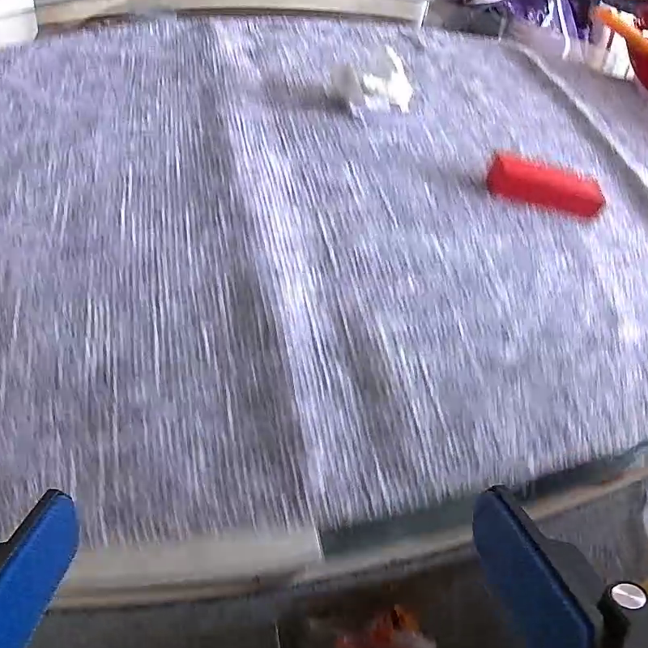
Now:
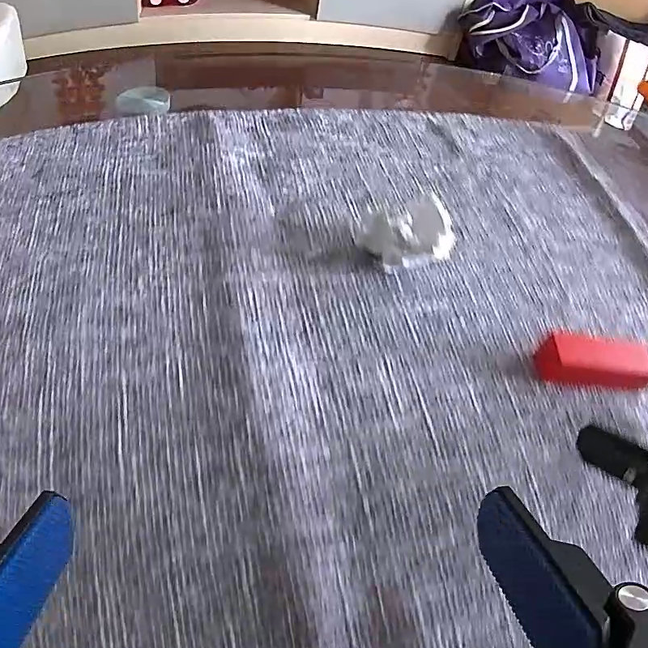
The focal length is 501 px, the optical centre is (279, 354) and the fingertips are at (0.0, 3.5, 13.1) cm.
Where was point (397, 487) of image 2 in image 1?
[359, 243]
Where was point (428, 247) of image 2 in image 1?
[385, 87]
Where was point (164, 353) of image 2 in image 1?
[165, 155]
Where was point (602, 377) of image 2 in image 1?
[550, 197]
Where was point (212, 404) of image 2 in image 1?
[202, 182]
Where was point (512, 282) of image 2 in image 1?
[466, 132]
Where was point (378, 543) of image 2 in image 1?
[343, 282]
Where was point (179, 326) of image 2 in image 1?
[178, 139]
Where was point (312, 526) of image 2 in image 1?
[282, 260]
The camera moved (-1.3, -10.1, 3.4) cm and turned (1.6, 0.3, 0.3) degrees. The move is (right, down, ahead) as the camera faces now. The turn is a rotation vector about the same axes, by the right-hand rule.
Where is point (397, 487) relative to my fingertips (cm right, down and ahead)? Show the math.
Same point in image 1: (359, 243)
Lens distortion: small
Without the rotation = (359, 243) rotated by (-1.6, -0.3, -0.3) degrees = (355, 257)
Shift in y = 257 - 487 = -230 px
Pixels from centre = 257 - 354 = -97 px
Depth = (focal length × move down - pixels from centre × move ahead) / shift = (501 × (-10.1) - (-97) × 3.4) / (-230) = (-5060.1 - (-329.8)) / (-230) = -4730.3 / (-230) = 20.6 cm
Right of the camera ≈ 5.1 cm
Down from the camera ≈ 5.7 cm
Offset = (right, down, depth) - fingertips = (5.1, 5.7, 20.6) - (0.0, 3.5, 13.1) = (5.1, 2.2, 7.5) cm
Would closing now pinch that exact spot? no
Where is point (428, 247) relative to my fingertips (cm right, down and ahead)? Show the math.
Same point in image 1: (385, 87)
Lens distortion: too large to triangulate
Depth ≈ 23.3 cm
Right of the camera ≈ 7.2 cm
Down from the camera ≈ -5.2 cm
Offset = (right, down, depth) - fingertips = (7.2, -5.2, 23.3) - (0.0, 3.5, 13.1) = (7.2, -8.7, 10.2) cm
Would closing now pinch that exact spot? no
